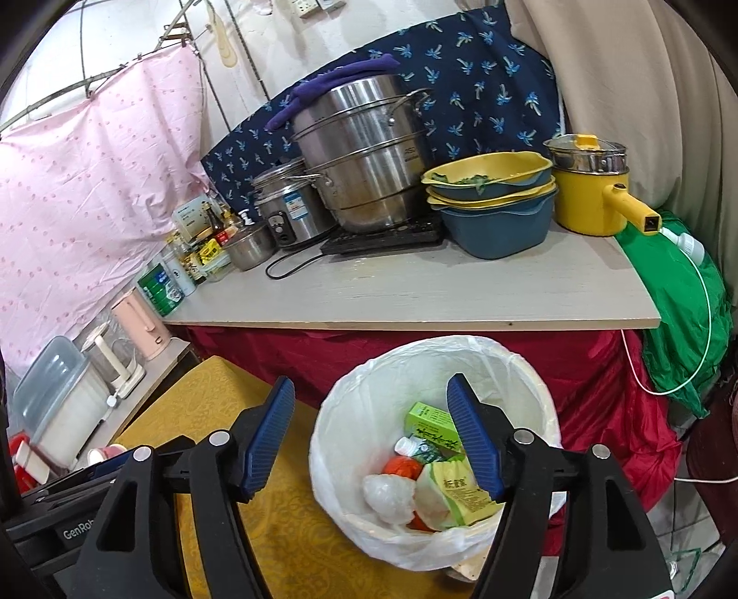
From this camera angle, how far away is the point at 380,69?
403 mm

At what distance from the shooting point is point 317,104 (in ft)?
1.368

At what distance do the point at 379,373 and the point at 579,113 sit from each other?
2.256 feet

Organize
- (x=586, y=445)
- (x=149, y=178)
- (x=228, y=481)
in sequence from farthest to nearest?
1. (x=149, y=178)
2. (x=586, y=445)
3. (x=228, y=481)

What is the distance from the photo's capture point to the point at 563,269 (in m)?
0.355

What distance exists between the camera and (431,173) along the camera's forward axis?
0.495m

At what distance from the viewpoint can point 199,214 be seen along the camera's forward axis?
3.638 ft

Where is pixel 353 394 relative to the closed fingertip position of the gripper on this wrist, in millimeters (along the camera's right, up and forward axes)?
(-23, -65, 207)

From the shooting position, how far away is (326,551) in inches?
7.65

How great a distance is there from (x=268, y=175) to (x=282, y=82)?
0.499 m

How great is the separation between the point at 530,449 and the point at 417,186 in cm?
55.1

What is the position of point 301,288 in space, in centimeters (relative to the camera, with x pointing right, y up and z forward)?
(-15.0, 4.8, 60.1)

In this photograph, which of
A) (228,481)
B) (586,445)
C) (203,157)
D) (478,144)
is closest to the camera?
(228,481)

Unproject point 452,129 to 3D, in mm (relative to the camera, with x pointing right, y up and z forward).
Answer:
(241, 541, 705)

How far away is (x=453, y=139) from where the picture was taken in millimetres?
728

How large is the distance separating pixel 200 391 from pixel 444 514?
18.75 inches

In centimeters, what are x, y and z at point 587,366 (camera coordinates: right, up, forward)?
(42.2, -10.9, 43.5)

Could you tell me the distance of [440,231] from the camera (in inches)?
20.38

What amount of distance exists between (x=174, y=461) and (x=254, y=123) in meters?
1.153

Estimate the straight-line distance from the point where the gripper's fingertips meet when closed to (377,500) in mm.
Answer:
204

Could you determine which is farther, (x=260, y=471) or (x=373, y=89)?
(x=373, y=89)

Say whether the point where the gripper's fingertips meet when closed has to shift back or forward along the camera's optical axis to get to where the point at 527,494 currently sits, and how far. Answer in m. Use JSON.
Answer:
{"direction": "back", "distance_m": 0.077}

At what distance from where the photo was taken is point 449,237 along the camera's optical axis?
0.560m

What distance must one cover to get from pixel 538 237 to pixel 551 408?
0.311 m

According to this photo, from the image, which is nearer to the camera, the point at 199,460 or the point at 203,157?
the point at 199,460

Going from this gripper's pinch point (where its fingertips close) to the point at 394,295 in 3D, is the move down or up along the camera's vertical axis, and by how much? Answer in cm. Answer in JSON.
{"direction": "up", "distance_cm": 6.0}

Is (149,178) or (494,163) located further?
(149,178)
